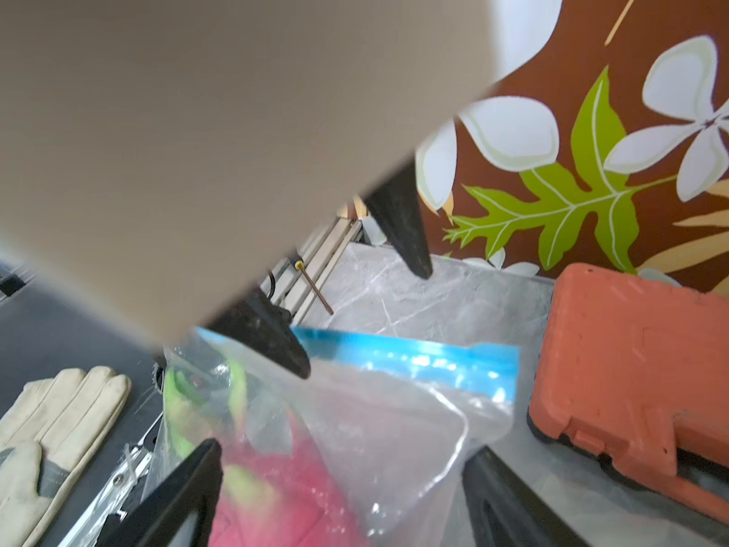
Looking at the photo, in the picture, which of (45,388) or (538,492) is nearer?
(538,492)

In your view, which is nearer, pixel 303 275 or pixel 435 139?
pixel 435 139

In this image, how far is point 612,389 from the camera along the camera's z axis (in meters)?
0.27

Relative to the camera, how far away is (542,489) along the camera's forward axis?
27.5cm

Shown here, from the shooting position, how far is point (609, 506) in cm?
26.7

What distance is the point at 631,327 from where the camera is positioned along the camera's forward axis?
12.12 inches

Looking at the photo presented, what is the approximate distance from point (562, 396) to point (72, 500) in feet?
1.53

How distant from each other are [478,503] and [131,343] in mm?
468

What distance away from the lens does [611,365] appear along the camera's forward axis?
0.28 meters

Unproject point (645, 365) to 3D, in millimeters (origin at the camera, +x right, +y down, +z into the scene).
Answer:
(238, 73, 283)

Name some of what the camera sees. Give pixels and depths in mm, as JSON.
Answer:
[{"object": "cream glove", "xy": [22, 450], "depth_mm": 290}]

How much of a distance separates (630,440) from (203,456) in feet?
0.98

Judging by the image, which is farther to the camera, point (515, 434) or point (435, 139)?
point (435, 139)

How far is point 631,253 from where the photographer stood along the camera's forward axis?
0.41 meters

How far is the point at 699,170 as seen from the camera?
32.8 cm

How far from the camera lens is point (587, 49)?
0.963 ft

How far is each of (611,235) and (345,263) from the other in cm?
34.1

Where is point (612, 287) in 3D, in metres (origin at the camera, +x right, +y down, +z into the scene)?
(0.253, 0.014, 0.339)
